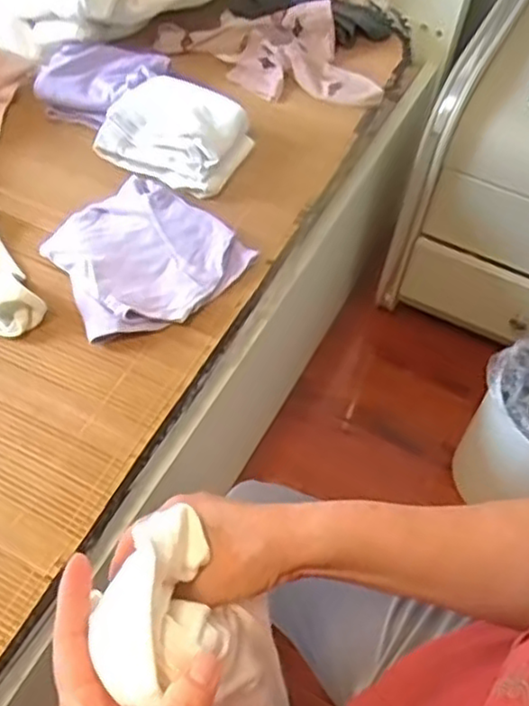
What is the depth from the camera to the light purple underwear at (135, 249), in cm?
87.0
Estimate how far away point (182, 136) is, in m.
0.923
